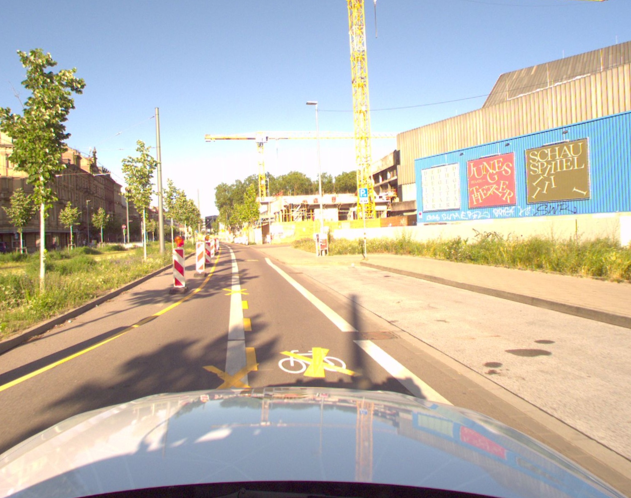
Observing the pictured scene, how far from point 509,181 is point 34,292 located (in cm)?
3674

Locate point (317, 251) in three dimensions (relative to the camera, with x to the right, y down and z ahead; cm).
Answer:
(-3, 15, 2406)

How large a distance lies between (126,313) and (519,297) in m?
7.62

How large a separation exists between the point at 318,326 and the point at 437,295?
3.58 meters

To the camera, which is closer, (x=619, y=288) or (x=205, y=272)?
(x=619, y=288)

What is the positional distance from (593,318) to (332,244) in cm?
1968

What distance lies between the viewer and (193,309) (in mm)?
8195

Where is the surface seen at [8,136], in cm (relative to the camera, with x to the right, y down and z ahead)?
(-769, -277, 929)

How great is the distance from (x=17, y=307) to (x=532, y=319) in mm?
8714

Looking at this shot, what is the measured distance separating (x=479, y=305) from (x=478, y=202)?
3315 cm

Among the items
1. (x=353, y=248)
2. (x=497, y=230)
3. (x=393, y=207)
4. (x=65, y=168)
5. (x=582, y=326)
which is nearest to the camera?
(x=582, y=326)

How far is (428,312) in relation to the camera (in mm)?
7716

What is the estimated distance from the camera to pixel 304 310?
8.21 meters

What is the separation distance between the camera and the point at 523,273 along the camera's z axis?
11.2 m

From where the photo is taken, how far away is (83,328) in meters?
6.45

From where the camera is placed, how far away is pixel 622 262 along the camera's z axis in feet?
31.5

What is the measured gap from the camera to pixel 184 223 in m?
41.2

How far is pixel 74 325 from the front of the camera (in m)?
6.59

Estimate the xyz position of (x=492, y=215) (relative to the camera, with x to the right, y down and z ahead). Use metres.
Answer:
(15.19, -3.01, 37.97)

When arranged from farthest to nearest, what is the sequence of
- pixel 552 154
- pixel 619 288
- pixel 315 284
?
1. pixel 552 154
2. pixel 315 284
3. pixel 619 288

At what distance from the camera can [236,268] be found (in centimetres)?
1803

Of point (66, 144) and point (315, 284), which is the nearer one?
point (66, 144)
